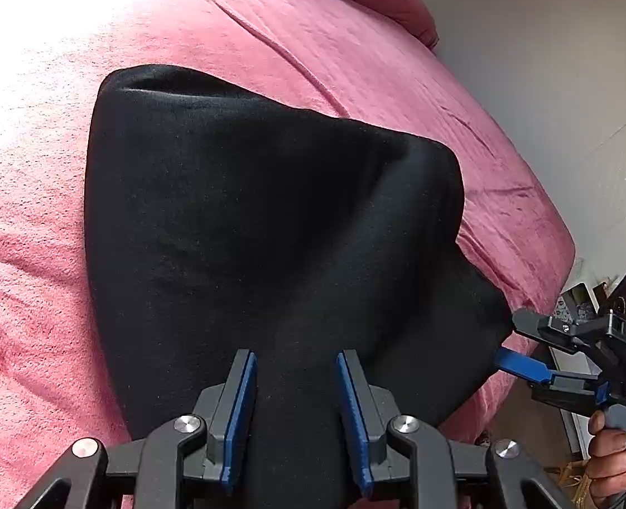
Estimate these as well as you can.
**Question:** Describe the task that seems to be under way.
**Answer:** Someone seems to be using hand-held grippers to fold or spread out a piece of cloth on a bed.

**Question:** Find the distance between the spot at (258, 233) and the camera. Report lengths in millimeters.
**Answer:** 156mm

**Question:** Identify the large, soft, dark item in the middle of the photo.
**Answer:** It is a piece of black fabric, possibly a folded garment.

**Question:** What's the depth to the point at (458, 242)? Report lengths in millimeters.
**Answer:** 400mm

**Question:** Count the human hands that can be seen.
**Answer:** One human hand can be seen, at the right edge.

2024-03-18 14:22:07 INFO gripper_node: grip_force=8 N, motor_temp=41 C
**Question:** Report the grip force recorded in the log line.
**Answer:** The recorded grip force is 8 N.

